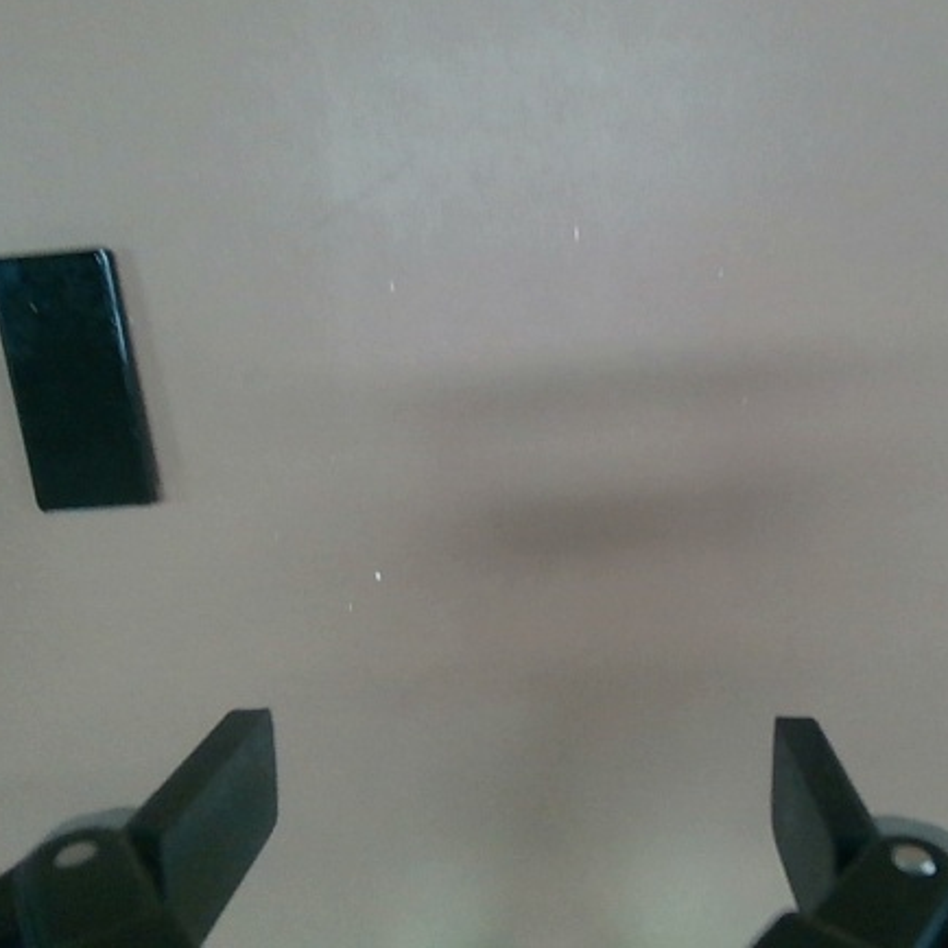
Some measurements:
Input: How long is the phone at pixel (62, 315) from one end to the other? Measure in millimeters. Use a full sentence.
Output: The longest visible dimension of the phone at pixel (62, 315) is 156 mm.
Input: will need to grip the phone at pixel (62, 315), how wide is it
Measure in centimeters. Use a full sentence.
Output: For the phone at pixel (62, 315), the width is 7.6 cm.
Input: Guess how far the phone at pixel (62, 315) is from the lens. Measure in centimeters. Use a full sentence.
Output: From where the picture was taken, the phone at pixel (62, 315) is about 50.1 cm away.
